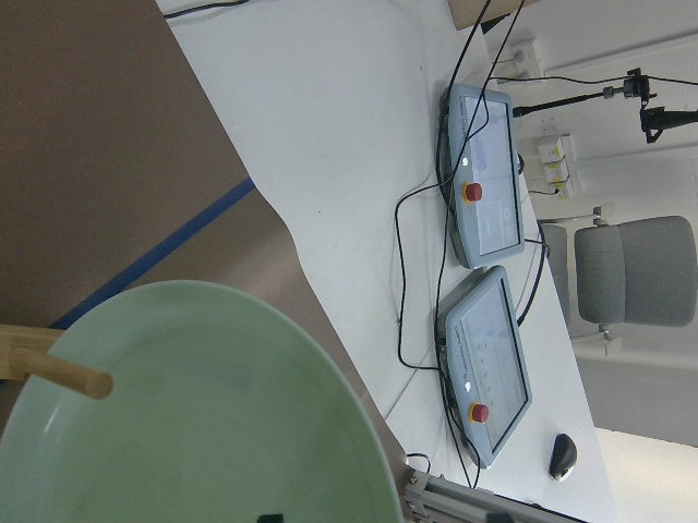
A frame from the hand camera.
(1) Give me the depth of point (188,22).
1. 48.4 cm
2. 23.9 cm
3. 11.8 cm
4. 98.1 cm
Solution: 1. 48.4 cm
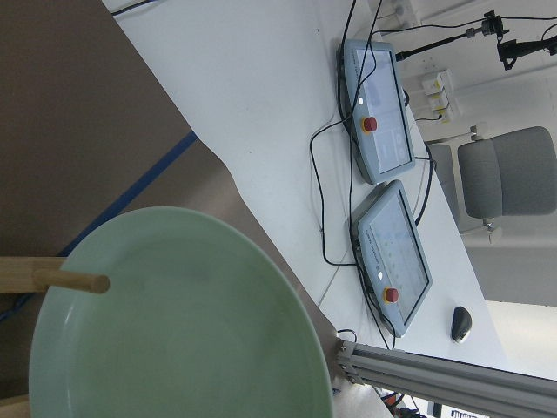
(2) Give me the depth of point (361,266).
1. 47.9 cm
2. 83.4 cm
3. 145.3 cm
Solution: 2. 83.4 cm
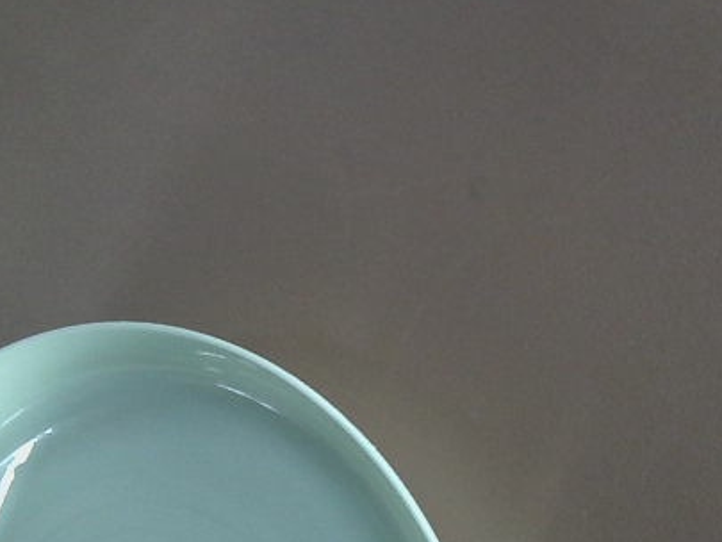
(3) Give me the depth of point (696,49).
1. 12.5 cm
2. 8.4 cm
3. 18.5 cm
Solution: 3. 18.5 cm
